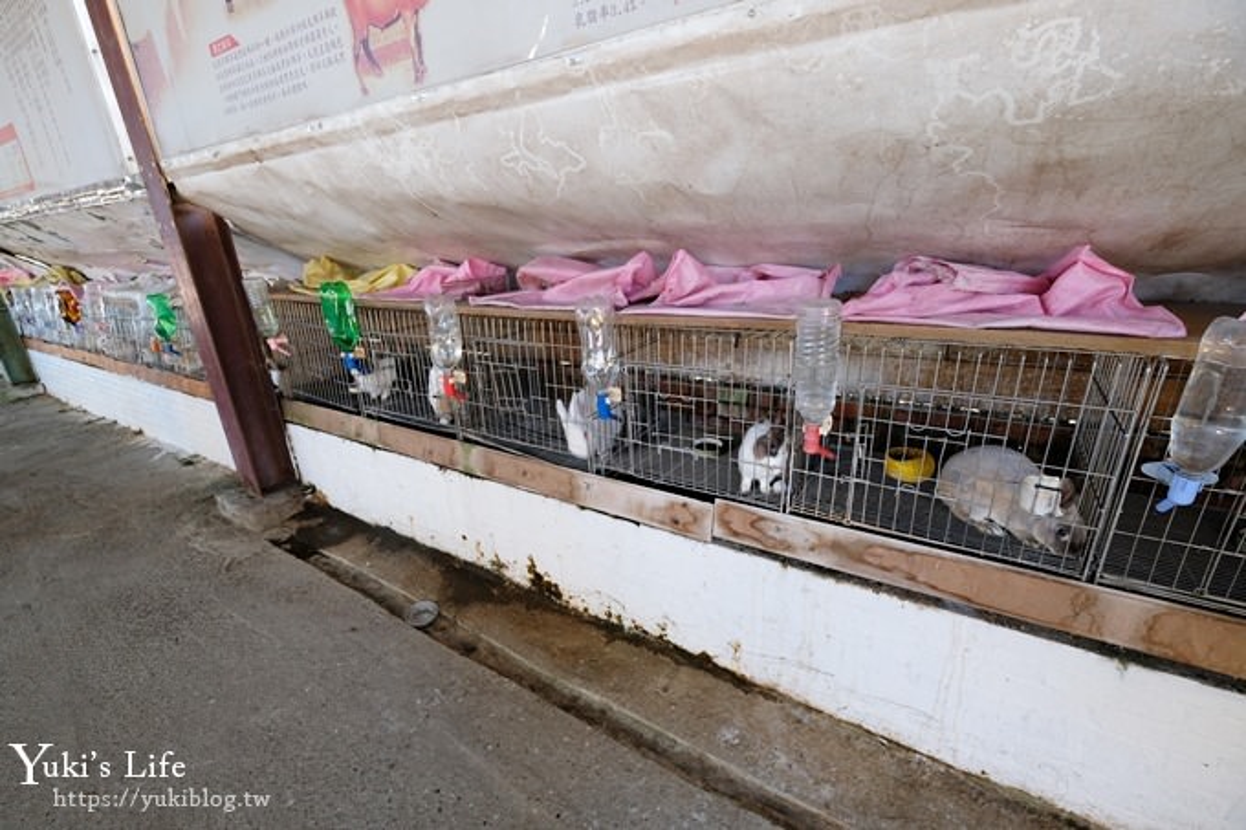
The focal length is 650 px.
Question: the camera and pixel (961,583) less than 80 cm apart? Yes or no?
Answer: No.

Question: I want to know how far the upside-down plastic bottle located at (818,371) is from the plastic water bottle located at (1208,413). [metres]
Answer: 0.476 m.

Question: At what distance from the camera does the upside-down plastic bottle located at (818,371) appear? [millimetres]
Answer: 984 mm.

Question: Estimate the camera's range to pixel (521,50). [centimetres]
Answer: 93.7 cm.

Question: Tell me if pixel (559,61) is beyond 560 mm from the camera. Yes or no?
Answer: Yes.

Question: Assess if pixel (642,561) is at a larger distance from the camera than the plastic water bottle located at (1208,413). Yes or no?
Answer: Yes.

